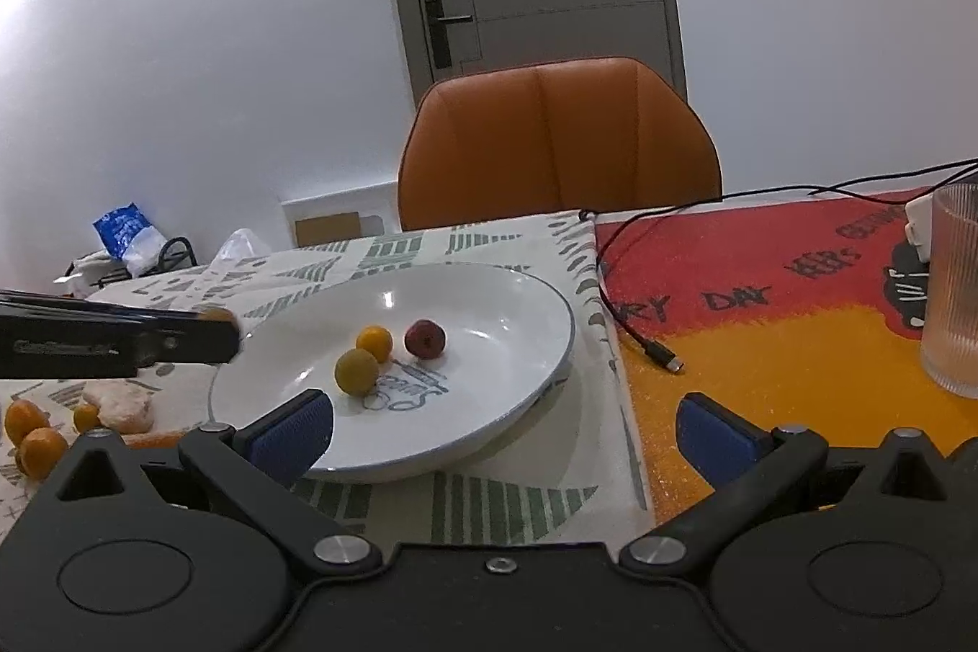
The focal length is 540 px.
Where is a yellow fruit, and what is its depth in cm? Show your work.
Pixel: (356, 370)
Endpoints: (345, 392), (366, 350)
Size in the image = √((366 - 345)² + (392 - 350)²) = 47 px
True size ≈ 2.7 cm
Distance = focal length × true size / size in the image = 540 × 2.7 / 47 = 31.0 cm
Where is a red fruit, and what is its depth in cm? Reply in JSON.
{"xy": [423, 341], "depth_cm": 31.5}
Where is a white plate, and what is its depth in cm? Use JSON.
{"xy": [508, 325], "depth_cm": 32.2}
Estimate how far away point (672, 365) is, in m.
0.29
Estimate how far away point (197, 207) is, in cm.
180.2
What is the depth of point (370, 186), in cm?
175.0
